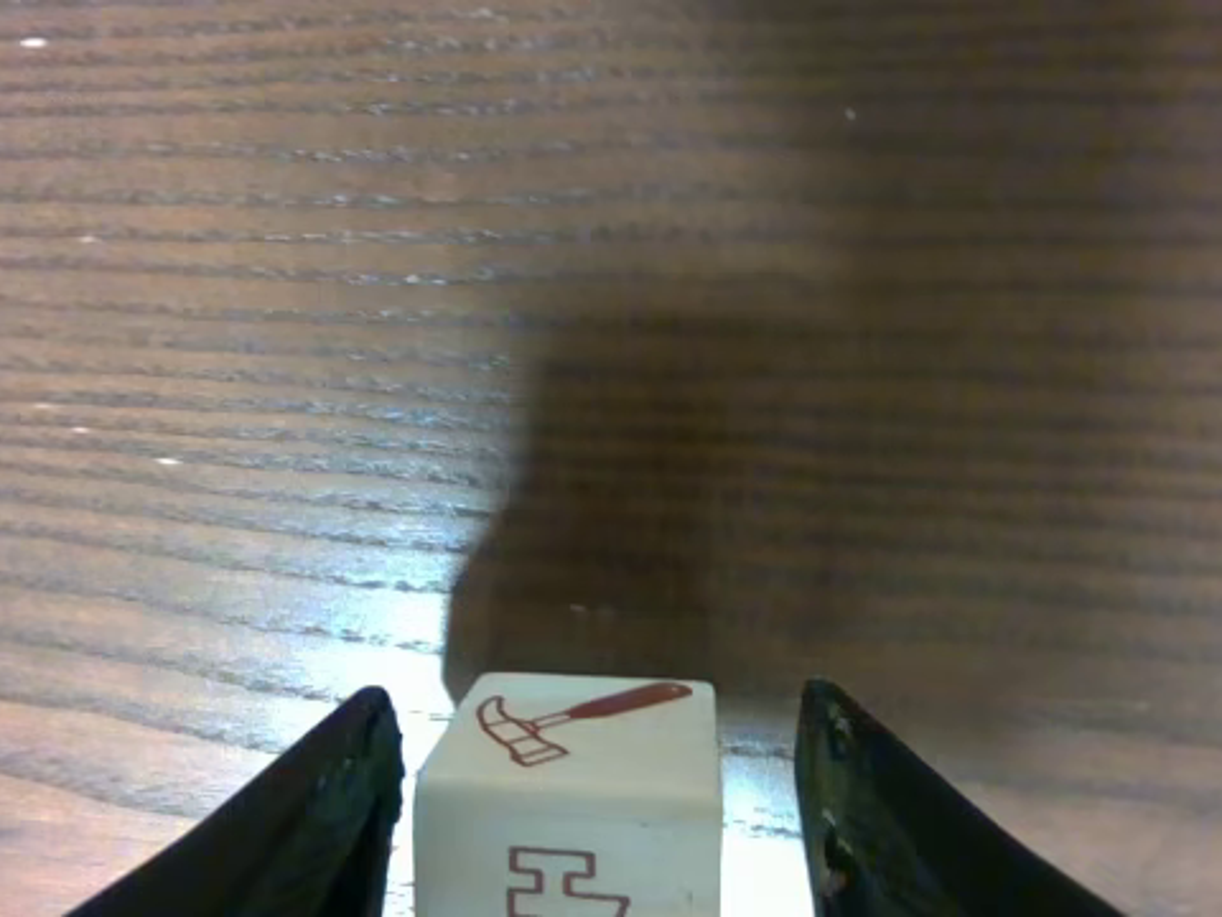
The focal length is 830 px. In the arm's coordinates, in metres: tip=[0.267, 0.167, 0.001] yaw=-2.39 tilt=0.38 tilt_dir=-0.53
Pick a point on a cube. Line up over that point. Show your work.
Cube: at (576, 862)
Going straight down, the gripper lands at: (580, 758)
Gap right in the image ≈ 0.003 m
Gap up in the image ≈ -0.001 m
Image right, in the arm's axes = (cos(yaw), sin(yaw)) = (cos(-2.39), sin(-2.39)) = (-0.731, -0.683)
Image up, in the arm's axes = (-sin(yaw), cos(yaw)) = (0.683, -0.731)
Move = gap right × image right + gap up × image up = 0.003 × (-0.731, -0.683) + (-0.001) × (0.683, -0.731) = (-0.003, -0.001) m
Goal = tip + move = (0.267, 0.167) + (-0.003, -0.001) = (0.264, 0.166) m
Distance to move = √((-0.003)² + (-0.001)²) = 0.003 m
Lined up already (within 0.02 m)? 0.003 < 0.02, so yes
